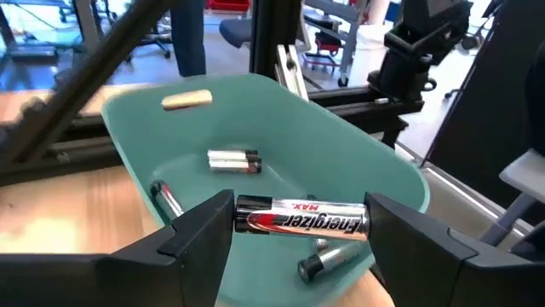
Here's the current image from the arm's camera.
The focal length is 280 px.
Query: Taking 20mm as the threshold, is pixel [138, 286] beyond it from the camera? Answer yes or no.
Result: Yes
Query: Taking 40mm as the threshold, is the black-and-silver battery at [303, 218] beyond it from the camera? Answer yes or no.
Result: Yes
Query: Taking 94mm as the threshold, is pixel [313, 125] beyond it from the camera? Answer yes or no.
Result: Yes
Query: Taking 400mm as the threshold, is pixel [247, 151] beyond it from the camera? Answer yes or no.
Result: No
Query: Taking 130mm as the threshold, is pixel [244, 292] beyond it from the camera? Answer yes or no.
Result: Yes
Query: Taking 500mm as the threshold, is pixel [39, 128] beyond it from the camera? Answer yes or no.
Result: No
